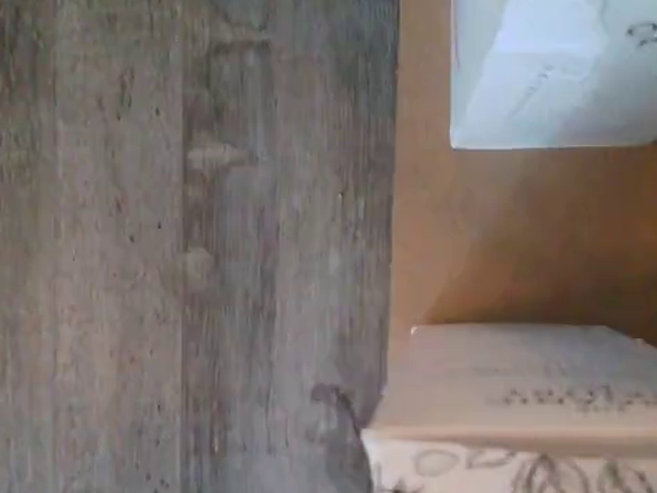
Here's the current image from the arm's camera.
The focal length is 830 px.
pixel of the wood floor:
(149,278)
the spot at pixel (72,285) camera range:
368mm
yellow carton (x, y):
no yellow carton in view
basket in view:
false
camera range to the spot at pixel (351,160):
359mm
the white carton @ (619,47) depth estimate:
132mm
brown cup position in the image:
not in view
